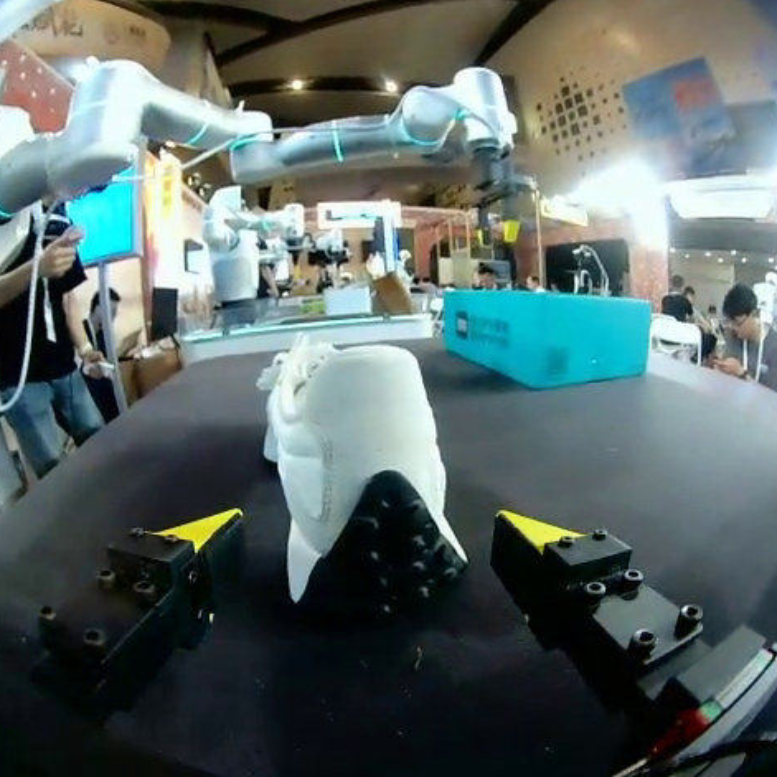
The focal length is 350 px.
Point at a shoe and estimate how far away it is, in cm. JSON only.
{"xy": [373, 546], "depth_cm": 12.4}
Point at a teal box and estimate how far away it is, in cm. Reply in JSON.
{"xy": [550, 340], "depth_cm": 45.1}
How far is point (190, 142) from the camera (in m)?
0.458
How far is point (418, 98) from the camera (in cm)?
47.9
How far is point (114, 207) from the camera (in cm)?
102.0
